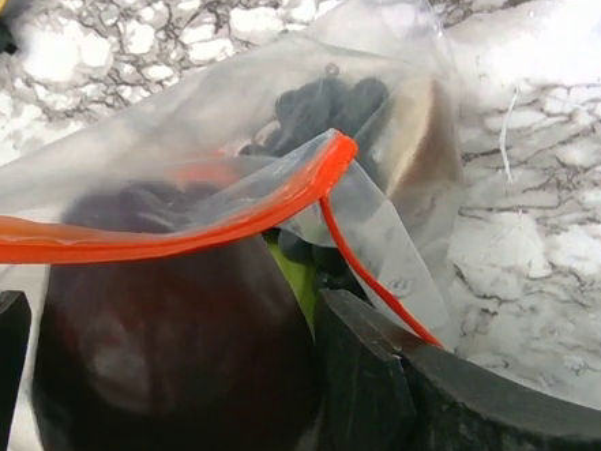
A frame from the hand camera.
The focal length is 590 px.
Report the depth difference of the point at (597, 371) with respect to the point at (165, 393). No need to be exact. Use a full sentence. -> Relative to the camera, the point at (597, 371) is deeper than the point at (165, 393) by 15 cm.
Give me the depth of the point at (56, 71). No need to be exact. Use a full sentence. -> The photo places the point at (56, 71) at a depth of 43 cm.
How far is the point at (131, 429) from me, looking through this camera? No need to be exact. Use a full sentence. -> From the lens, the point at (131, 429) is about 12 cm away.
Find the distance between the point at (131, 429) and the point at (597, 371). No need to be exact. Use a full sentence. -> The distance separating the point at (131, 429) and the point at (597, 371) is roughly 22 cm.
Ranking the point at (247, 447) and the point at (427, 427) by distance from the camera, which comes out farther? Use a full sentence. -> Looking at the point at (247, 447) and the point at (427, 427), the one further back is the point at (247, 447).
Say whether the point at (376, 329) is located less than 7.6 cm from the camera that shot this. -> no
How far is the point at (376, 329) to the point at (427, 427)? No need to be exact. Use a full sentence. -> From the point at (376, 329) to the point at (427, 427) it is 3 cm.
What is the distance between the point at (165, 393) and the point at (247, 447), measured point to point? No need to be exact. Use a full sentence. -> A string stretched from the point at (165, 393) to the point at (247, 447) would measure 2 cm.
